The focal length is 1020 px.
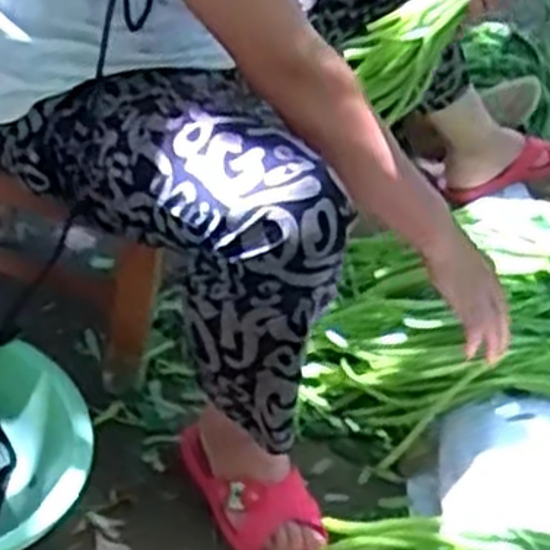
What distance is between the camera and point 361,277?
1468mm

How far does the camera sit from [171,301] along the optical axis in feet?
4.419

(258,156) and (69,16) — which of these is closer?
(258,156)

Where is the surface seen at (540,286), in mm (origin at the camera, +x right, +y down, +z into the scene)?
(325, 15, 1306)

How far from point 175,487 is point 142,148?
40.5cm

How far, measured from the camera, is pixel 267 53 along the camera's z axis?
92.1cm

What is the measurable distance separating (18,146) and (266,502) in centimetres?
44.7

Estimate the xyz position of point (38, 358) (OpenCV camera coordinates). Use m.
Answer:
(-0.255, 0.090, 1.076)

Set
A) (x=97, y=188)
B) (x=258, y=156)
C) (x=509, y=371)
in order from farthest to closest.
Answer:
(x=509, y=371), (x=97, y=188), (x=258, y=156)

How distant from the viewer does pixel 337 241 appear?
0.833m

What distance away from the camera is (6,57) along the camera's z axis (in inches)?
38.87

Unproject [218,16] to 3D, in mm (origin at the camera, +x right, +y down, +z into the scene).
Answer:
(-52, -233, 923)

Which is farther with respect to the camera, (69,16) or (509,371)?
(509,371)

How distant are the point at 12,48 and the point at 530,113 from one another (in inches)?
36.84

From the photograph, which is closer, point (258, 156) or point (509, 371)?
point (258, 156)

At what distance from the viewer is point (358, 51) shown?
1.167 m

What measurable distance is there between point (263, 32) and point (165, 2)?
14.2cm

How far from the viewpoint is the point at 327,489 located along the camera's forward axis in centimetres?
118.8

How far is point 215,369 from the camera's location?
940 mm

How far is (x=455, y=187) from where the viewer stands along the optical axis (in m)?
1.527

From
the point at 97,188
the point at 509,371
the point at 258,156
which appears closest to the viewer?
the point at 258,156

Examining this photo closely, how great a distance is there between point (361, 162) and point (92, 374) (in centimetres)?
50.1

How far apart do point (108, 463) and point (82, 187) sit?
324 mm
